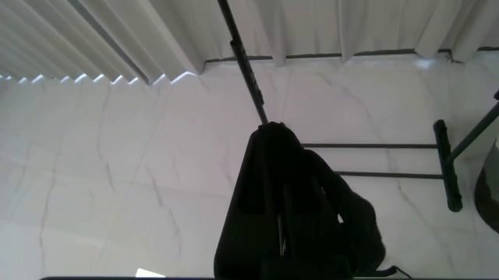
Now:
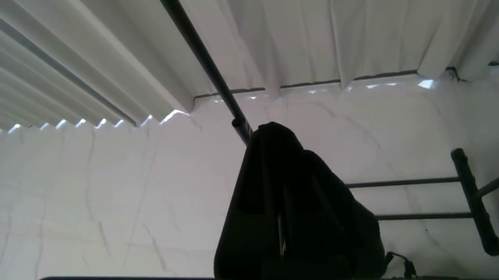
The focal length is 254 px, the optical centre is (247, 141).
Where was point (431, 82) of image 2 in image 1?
[428, 62]
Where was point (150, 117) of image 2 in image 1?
[163, 76]
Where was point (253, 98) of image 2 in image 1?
[259, 65]
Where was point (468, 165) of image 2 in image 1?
[447, 134]
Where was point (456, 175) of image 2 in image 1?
[435, 142]
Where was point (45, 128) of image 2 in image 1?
[65, 81]
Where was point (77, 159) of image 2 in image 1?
[92, 109]
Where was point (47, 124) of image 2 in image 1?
[67, 77]
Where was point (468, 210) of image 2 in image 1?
[440, 173]
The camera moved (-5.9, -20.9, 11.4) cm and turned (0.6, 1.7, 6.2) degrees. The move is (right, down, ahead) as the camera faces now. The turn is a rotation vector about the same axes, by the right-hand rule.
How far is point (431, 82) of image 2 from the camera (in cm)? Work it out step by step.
Same point in image 1: (428, 62)
Lens distortion: small
Corrected for the turn = (428, 62) rotated by (-0.6, -1.7, -6.2) degrees = (407, 48)
Disparity in y = 48 - 82 = -34 px
Pixels from centre = 48 - 141 = -93 px
Depth = (focal length * move down - pixels from centre * move ahead) / disparity = (254 * (-20.9) - (-93) * 11.4) / (-34) = (-5308.6 - (-1060.2)) / (-34) = -4248.4 / (-34) = 125.0 cm
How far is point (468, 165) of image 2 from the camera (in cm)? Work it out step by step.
Same point in image 1: (447, 134)
Lens distortion: small
Corrected for the turn = (447, 134) rotated by (-0.6, -1.7, -6.2) degrees = (433, 116)
Disparity in y = 116 - 165 = -49 px
Pixels from centre = 116 - 141 = -25 px
Depth = (focal length * move down - pixels from centre * move ahead) / disparity = (254 * (-20.9) - (-25) * 11.4) / (-49) = (-5308.6 - (-285)) / (-49) = -5023.6 / (-49) = 102.5 cm
